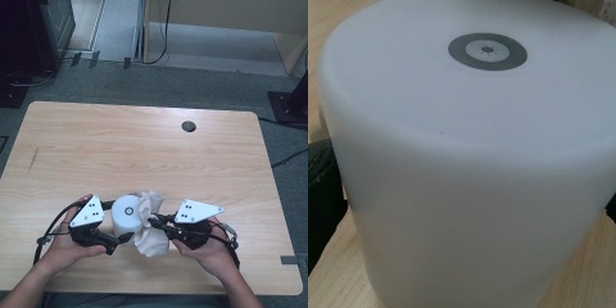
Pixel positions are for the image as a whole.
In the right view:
line length the white cylinder near (491, 165) to the spot at pixel (460, 129):
0.9 cm
estimated depth of the white cylinder near (491, 165):
5.4 cm
nearer of the spot at pixel (458, 18) and the spot at pixel (447, 221):
the spot at pixel (447, 221)
the spot at pixel (360, 67) / the spot at pixel (342, 47) distance:
1.0 cm
lens-to-spot at pixel (460, 129) distance:
5.6 cm
the spot at pixel (447, 221) to the spot at pixel (524, 107) dist:
2.7 cm
